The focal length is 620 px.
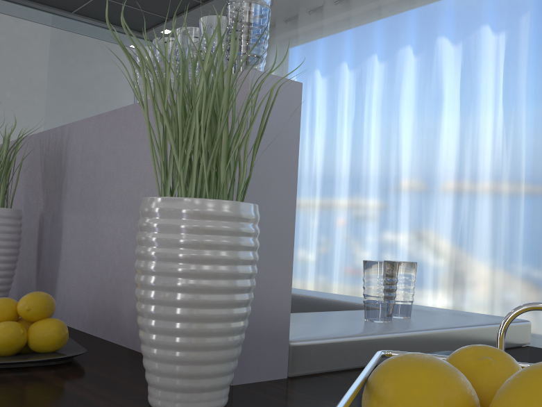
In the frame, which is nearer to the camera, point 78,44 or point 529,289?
point 529,289

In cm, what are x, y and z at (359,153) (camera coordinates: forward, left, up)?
(478, -69, 39)

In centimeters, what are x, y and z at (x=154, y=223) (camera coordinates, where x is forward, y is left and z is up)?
(70, 13, -2)

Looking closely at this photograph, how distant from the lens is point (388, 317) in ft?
3.87

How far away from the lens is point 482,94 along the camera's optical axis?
398 centimetres

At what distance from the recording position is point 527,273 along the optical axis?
3.62 m

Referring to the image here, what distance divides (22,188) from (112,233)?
22.8 inches

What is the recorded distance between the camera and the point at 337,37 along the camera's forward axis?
5.09 m

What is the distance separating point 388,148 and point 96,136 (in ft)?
11.4

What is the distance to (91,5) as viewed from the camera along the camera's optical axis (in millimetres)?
2729

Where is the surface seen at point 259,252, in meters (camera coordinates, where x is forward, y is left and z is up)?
(0.89, 0.02, -0.07)

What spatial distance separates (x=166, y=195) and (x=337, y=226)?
425cm

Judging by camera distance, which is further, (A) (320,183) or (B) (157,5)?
(A) (320,183)

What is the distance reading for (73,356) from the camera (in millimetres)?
927

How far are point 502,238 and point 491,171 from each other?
42 centimetres

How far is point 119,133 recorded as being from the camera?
1.21 metres

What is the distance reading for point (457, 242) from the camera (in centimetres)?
398

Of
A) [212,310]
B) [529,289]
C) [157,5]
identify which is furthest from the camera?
[529,289]

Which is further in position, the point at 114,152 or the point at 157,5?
the point at 157,5

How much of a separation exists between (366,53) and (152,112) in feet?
13.0

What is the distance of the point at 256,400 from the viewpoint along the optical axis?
0.78 metres

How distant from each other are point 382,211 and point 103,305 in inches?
138

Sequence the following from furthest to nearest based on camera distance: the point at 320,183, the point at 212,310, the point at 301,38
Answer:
the point at 301,38, the point at 320,183, the point at 212,310
